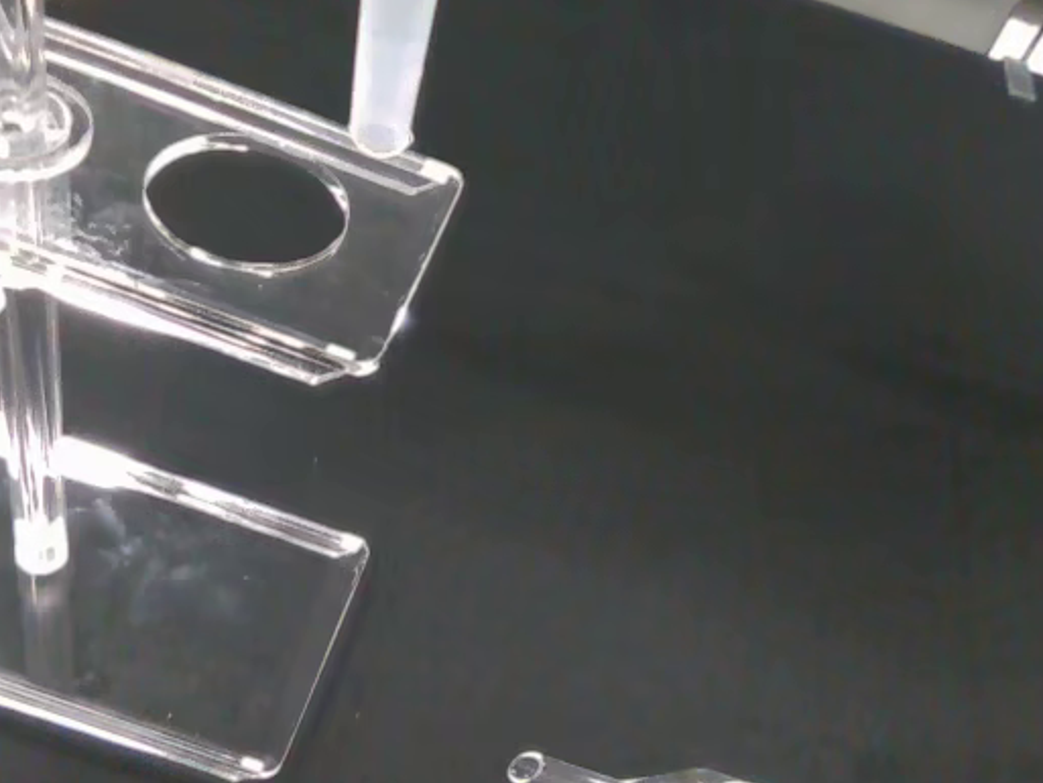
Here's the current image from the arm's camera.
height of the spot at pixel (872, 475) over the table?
It's 0.0 centimeters up.

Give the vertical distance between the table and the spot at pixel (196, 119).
It's 18.2 centimeters up.

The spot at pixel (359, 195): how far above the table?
Its height is 18.3 centimeters.

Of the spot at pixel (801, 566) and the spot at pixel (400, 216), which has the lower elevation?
It's the spot at pixel (801, 566).

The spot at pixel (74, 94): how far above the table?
Its height is 18.4 centimeters.

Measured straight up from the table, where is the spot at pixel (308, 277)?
It's 18.2 centimeters up.

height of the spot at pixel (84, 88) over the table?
It's 18.3 centimeters up.

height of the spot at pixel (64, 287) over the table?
Its height is 17.4 centimeters.

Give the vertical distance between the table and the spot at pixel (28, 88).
It's 19.2 centimeters up.

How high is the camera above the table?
It's 37.9 centimeters up.

